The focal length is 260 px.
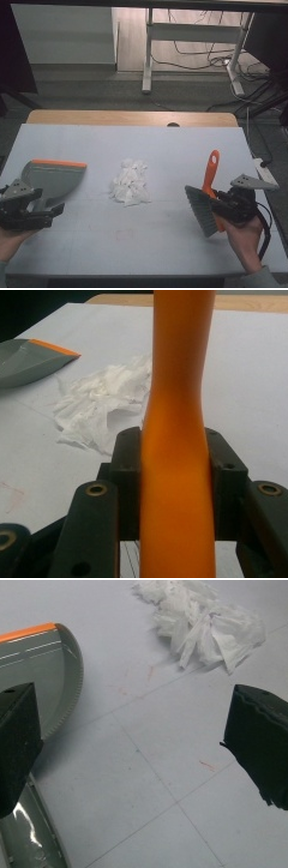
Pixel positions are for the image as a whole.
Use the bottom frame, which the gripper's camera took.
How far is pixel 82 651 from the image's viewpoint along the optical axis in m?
0.251

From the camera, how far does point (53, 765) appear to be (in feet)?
0.624

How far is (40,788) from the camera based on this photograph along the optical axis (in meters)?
0.180

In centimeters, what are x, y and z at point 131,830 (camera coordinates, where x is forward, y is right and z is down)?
(17.8, -0.9, 7.3)

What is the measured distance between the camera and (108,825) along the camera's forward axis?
17.7 cm

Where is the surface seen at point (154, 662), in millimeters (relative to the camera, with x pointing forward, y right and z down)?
(261, 9, -61)

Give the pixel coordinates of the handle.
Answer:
(33, 828)

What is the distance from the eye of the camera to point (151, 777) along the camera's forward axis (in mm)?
200

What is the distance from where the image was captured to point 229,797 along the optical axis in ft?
0.670

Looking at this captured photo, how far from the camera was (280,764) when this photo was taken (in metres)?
0.081

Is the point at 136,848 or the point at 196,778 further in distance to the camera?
the point at 196,778

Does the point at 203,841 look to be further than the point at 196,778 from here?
No

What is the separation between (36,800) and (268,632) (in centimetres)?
30.9

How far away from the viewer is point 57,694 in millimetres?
219

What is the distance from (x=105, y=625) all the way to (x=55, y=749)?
15.1 cm

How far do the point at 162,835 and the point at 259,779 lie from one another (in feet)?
0.363

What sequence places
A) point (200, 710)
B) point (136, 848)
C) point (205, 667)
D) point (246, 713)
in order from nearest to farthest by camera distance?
point (246, 713)
point (136, 848)
point (200, 710)
point (205, 667)

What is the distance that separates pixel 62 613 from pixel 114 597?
0.221ft
